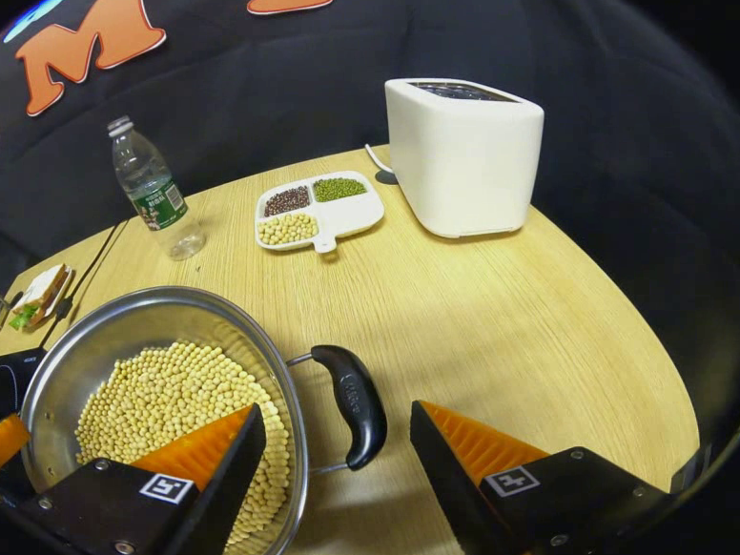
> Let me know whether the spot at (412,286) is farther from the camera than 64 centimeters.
no
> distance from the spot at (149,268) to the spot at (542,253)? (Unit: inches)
Roughly 19.1 inches.
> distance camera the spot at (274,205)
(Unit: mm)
382 millimeters, roughly.
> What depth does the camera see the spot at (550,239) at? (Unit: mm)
About 290 millimeters from the camera.
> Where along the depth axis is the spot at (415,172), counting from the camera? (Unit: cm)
It's about 28.5 centimeters away.
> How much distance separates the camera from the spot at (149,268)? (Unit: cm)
Looks like 34.2 centimeters.
